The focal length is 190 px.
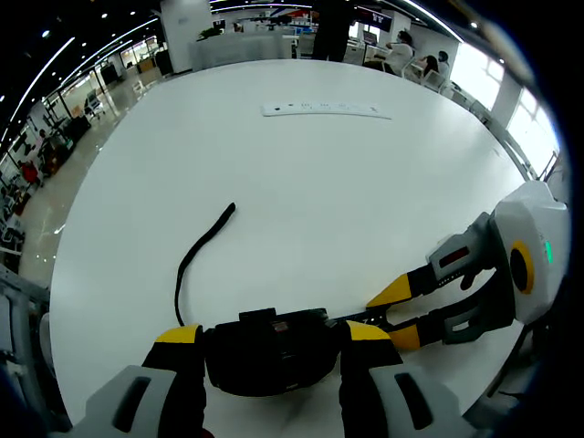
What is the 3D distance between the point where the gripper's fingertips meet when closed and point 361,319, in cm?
7.9

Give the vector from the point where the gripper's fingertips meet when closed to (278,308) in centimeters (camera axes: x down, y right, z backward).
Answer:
(1.1, -0.6, -5.1)

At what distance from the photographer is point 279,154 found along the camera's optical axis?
0.848 feet

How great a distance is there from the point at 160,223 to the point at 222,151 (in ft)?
0.45

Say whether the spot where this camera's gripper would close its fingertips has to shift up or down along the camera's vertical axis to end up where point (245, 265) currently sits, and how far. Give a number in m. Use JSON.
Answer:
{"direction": "up", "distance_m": 0.026}

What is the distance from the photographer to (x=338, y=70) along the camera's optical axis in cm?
51.3

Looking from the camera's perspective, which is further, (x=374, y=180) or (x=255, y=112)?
(x=255, y=112)

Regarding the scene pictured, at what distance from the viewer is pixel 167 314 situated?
160 millimetres

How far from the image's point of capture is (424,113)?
0.39m

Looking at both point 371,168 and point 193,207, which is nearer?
point 193,207

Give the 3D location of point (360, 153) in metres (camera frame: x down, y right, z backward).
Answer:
(-0.121, 0.123, -0.264)

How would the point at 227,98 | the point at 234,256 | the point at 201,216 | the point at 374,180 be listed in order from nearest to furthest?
the point at 234,256, the point at 201,216, the point at 374,180, the point at 227,98

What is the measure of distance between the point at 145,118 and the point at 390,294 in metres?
0.63

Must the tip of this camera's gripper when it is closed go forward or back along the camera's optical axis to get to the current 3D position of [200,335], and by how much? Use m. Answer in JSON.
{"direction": "back", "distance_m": 0.029}

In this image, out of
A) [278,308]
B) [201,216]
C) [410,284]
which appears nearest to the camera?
[410,284]

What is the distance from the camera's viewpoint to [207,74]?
1.667ft

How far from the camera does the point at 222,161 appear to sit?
10.02 inches

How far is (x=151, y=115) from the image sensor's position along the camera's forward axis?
36.5 cm

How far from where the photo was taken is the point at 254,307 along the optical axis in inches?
6.57

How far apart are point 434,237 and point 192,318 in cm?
30.2

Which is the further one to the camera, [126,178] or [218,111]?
[218,111]

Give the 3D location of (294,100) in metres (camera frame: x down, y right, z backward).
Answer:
(-0.284, 0.028, -0.348)

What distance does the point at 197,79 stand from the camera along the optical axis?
48.2 cm

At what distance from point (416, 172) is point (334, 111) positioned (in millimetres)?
202

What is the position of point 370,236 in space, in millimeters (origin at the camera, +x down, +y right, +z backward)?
(5, 99, -199)

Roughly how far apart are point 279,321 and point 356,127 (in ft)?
1.15

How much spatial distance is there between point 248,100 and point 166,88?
18.55 inches
